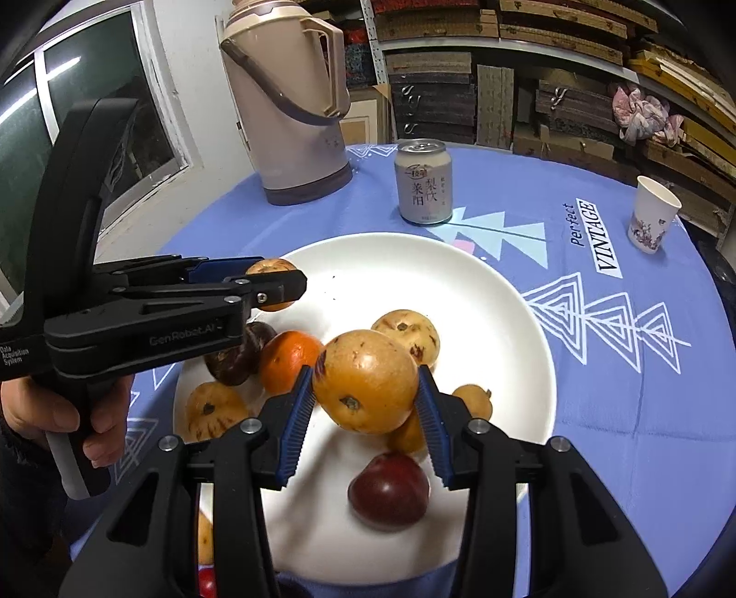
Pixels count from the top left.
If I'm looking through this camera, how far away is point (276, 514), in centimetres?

12.9

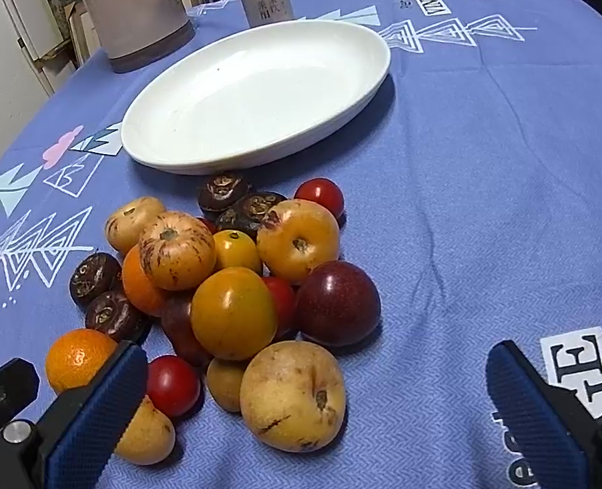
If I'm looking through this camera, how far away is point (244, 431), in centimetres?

17.5

